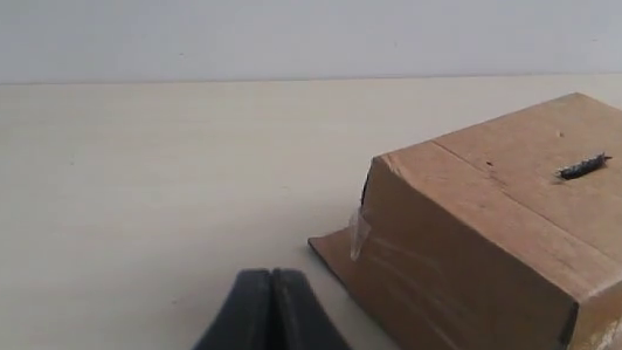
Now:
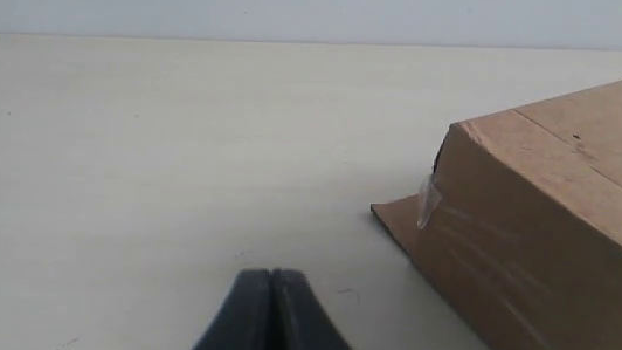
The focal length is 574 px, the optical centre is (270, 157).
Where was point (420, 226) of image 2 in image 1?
[353, 258]
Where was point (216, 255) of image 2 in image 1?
[155, 301]
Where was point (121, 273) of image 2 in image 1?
[55, 328]
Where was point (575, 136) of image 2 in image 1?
[488, 163]
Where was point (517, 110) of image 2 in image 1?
[435, 141]
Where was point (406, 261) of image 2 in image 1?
[344, 292]
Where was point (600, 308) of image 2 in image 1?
[517, 328]
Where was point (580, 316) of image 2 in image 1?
[501, 337]
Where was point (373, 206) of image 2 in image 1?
[310, 240]
